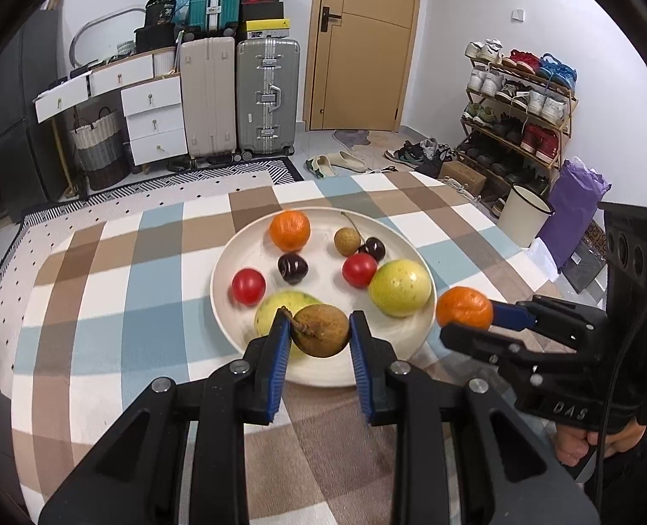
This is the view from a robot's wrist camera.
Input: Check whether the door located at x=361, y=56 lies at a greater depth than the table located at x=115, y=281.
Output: Yes
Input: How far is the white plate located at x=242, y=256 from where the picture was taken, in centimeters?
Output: About 24.8 centimeters from the camera.
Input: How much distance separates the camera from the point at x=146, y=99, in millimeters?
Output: Roughly 927 millimeters from the viewpoint.
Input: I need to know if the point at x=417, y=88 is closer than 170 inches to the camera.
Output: Yes
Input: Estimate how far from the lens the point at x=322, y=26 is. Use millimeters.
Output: Approximately 1302 millimeters.
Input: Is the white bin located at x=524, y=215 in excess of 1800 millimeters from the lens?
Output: No
